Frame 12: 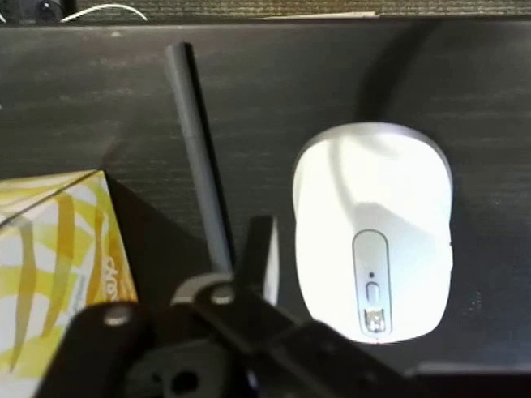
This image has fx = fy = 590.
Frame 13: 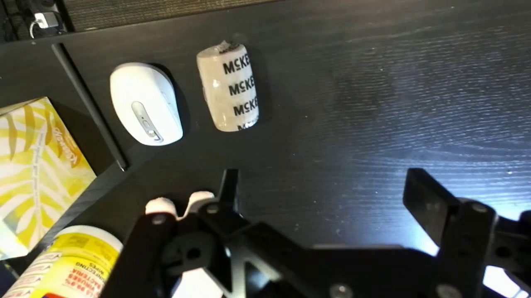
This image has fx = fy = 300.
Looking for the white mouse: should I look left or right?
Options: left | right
left
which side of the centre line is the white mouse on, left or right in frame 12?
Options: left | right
right
